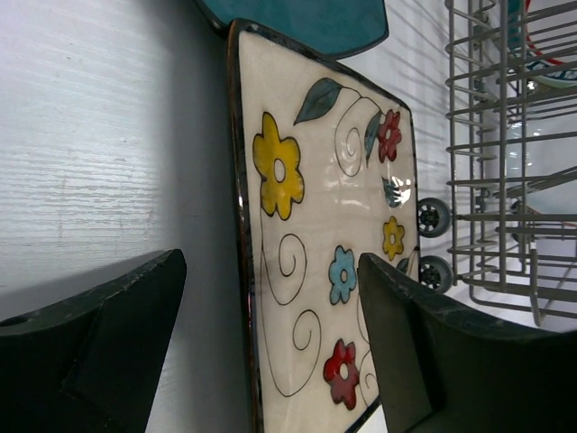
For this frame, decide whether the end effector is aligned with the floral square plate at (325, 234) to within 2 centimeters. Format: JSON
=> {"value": false}
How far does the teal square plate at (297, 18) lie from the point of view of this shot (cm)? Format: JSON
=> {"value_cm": 18.6}
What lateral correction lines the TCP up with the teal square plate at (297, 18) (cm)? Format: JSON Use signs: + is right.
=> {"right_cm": 1.3}
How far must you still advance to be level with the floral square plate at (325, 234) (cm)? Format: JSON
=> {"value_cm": 4.1}
